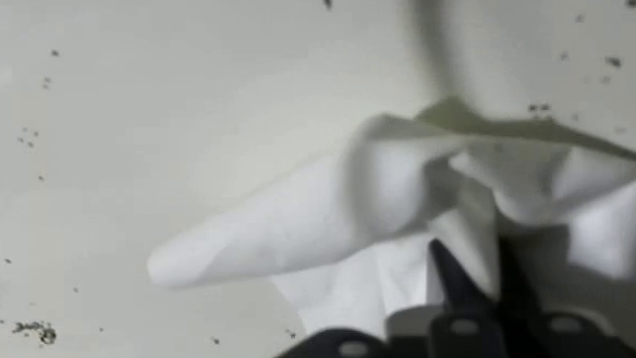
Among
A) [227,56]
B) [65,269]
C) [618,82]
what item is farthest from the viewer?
[65,269]

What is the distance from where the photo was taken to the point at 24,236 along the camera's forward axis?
0.736 ft

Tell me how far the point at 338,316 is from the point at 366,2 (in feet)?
0.260

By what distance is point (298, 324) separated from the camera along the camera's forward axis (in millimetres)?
218

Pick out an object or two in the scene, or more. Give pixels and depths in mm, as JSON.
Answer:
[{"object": "crumpled white tissue", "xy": [326, 221], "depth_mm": 153}]

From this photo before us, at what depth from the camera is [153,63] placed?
0.163m

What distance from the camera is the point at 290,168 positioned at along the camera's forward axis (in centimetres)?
17.5

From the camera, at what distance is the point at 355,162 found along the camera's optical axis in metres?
0.149

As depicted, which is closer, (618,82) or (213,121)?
(618,82)

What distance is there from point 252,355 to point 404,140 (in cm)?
11.3

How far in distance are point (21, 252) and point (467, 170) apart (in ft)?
0.468

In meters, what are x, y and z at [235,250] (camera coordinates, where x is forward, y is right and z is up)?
(0.165, -0.017, -0.015)

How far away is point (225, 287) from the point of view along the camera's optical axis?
0.215 m

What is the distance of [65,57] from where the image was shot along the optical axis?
0.169 metres

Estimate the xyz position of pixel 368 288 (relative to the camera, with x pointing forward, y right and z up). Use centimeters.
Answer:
(17.7, 1.1, -2.5)

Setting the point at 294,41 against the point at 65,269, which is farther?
the point at 65,269

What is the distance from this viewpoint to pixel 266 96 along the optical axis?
0.529 ft
